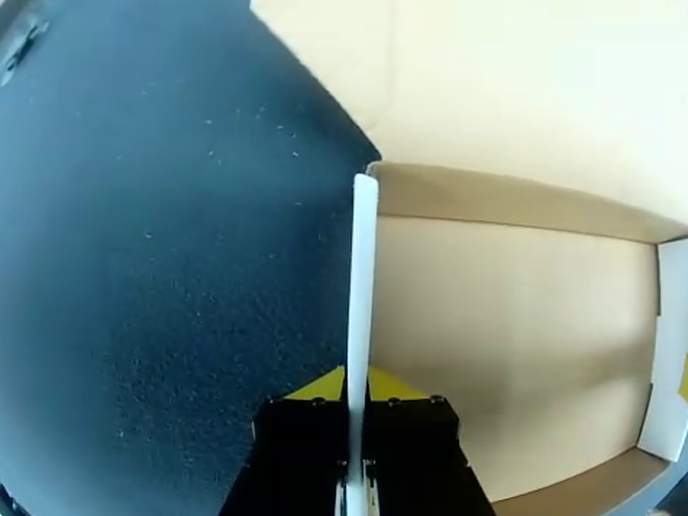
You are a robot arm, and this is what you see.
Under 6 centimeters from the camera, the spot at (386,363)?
No
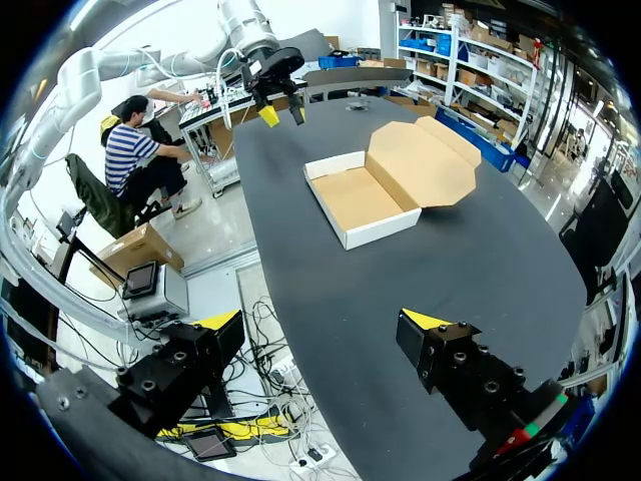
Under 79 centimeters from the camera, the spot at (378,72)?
No
